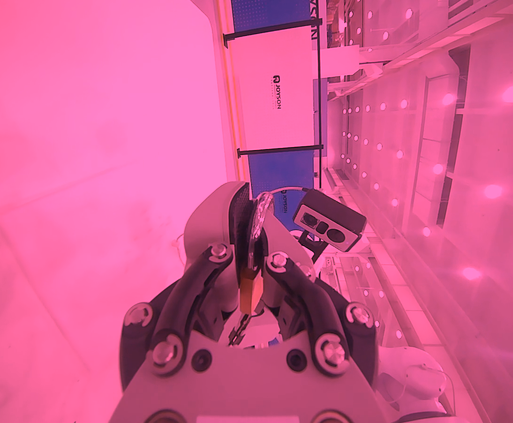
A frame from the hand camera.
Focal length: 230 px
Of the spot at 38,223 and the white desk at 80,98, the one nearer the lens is the spot at 38,223.
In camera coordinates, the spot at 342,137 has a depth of 33 feet.
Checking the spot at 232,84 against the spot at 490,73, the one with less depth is the spot at 232,84.
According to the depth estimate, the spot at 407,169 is 27 feet from the camera.
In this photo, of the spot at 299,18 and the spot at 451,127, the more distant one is the spot at 451,127.
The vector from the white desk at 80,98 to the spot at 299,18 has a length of 10 feet.
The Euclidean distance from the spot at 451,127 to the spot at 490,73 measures 5 feet.
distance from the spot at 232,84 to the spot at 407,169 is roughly 26 feet
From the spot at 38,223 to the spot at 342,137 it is 37 feet.
